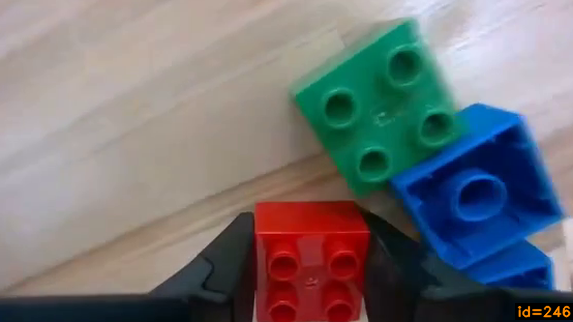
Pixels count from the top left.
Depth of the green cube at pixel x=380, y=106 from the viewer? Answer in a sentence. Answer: In camera coordinates, the green cube at pixel x=380, y=106 has a depth of 3.2 in.
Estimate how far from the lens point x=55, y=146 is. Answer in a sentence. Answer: The distance between the camera and point x=55, y=146 comes out to 4.0 in.
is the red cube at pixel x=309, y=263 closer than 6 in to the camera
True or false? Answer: true
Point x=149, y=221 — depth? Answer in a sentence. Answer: Looking through the camera, point x=149, y=221 is about 4.4 in away.
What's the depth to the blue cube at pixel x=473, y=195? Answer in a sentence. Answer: In this image, the depth of the blue cube at pixel x=473, y=195 is roughly 3.5 in.
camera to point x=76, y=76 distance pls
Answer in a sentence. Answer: Along the camera's viewing axis, point x=76, y=76 is 3.8 in out.
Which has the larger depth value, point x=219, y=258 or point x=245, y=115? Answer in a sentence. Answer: Between point x=219, y=258 and point x=245, y=115, the more distant from the lens is point x=245, y=115.
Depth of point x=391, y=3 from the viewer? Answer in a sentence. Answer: In camera coordinates, point x=391, y=3 has a depth of 3.7 in.
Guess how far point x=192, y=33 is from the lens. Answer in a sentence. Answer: Looking through the camera, point x=192, y=33 is about 3.7 in away.
